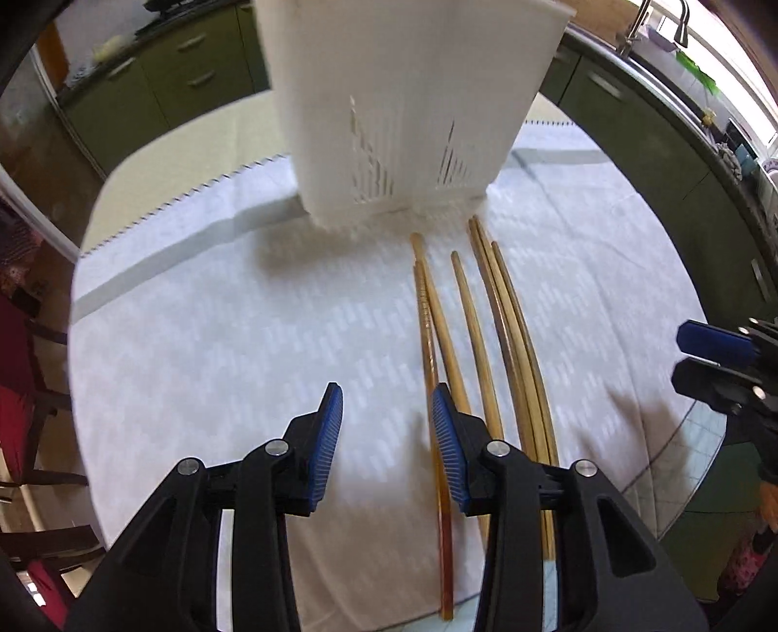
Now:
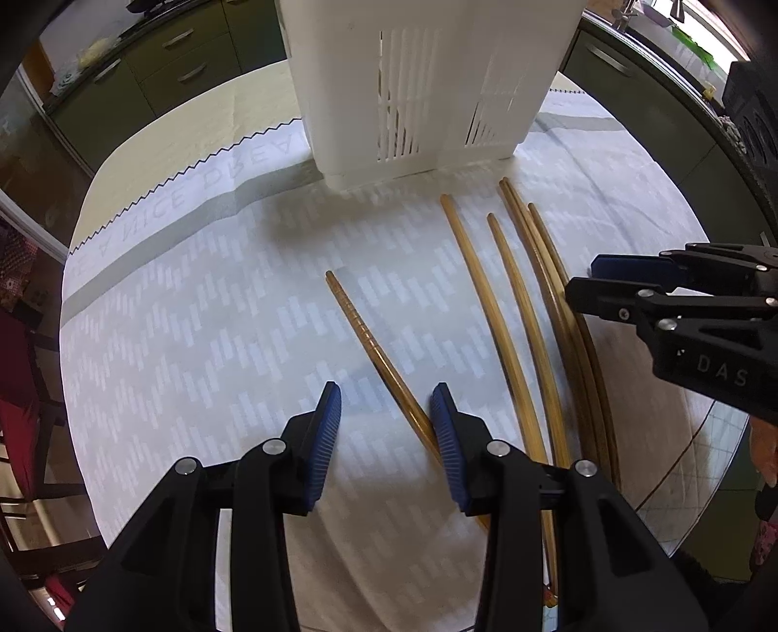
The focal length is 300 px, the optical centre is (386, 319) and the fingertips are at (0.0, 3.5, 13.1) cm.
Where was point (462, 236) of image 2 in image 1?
[426, 272]
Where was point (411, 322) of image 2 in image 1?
[373, 346]
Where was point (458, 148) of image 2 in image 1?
[430, 189]
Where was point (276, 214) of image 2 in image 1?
[267, 245]
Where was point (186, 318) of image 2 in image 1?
[188, 329]
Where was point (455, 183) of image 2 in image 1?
[426, 222]
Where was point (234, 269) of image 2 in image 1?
[229, 290]
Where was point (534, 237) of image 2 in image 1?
[493, 273]
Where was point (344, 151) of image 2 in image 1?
[325, 196]
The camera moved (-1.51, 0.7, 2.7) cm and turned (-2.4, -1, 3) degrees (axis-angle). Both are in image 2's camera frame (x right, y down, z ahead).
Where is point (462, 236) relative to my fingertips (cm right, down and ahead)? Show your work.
Same point in image 1: (426, 272)
Lens distortion: too large to triangulate
Estimated depth ≈ 15.1 cm
Right of the camera ≈ 4.0 cm
Down from the camera ≈ -4.4 cm
Offset = (right, down, depth) − fingertips = (4.0, -4.4, 15.1) − (0.0, 3.5, 13.1) = (4.0, -7.9, 2.0) cm
Would closing now pinch that exact spot? no
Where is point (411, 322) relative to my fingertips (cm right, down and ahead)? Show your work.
Same point in image 1: (373, 346)
Lens distortion: small
Corrected for the turn = (373, 346) rotated by (2.4, 1, -3) degrees = (379, 334)
Shift in x = 379 − 411 = -32 px
Pixels from centre = 379 − 386 = -7 px
Depth = (focal length × move right − pixels from centre × move ahead) / shift = (300 × (-1.51) − (-7) × 2.7) / (-32) = (-453 − (-18.9)) / (-32) = -434.1 / (-32) = 13.6 cm
Right of the camera = (x − centre x) × depth / focal length = (411 − 386) × 13.6 / 300 = 1.1 cm
Down from the camera = (y − centre y) × depth / focal length = (322 − 319) × 13.6 / 300 = 0.1 cm
Offset = (right, down, depth) − fingertips = (1.1, 0.1, 13.6) − (0.0, 3.5, 13.1) = (1.1, -3.4, 0.5) cm
Would closing now pinch that exact spot? no
